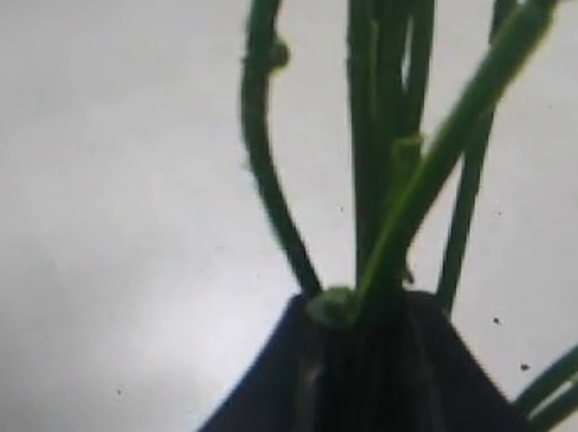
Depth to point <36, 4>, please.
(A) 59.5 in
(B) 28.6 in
B
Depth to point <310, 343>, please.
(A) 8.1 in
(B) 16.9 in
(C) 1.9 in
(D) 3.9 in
D
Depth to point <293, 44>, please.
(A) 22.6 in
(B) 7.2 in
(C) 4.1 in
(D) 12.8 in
A
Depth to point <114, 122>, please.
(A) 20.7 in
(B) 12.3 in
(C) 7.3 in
A
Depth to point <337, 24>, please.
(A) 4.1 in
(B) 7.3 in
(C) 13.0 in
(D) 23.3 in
D
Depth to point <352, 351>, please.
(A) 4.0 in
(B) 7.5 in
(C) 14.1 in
A
